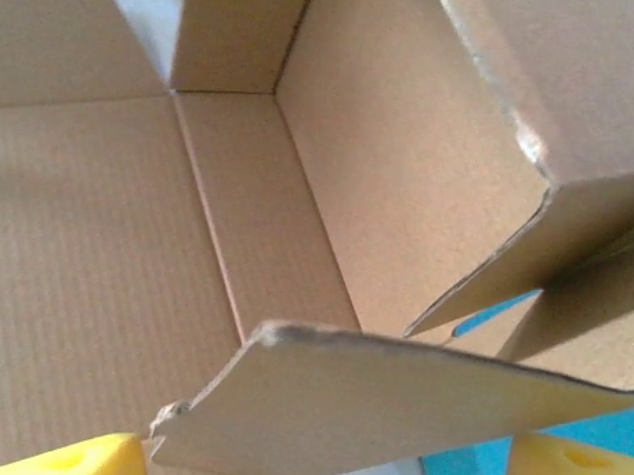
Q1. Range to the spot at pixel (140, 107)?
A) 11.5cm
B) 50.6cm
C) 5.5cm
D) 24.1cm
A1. D

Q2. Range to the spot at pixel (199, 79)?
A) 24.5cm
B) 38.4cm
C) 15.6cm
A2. A

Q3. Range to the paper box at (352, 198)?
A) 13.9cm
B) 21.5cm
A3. B

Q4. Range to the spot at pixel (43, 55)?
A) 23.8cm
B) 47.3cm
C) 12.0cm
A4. A

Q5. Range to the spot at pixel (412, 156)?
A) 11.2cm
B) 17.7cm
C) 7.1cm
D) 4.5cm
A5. B

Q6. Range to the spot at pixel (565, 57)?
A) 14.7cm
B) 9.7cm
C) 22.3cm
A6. B

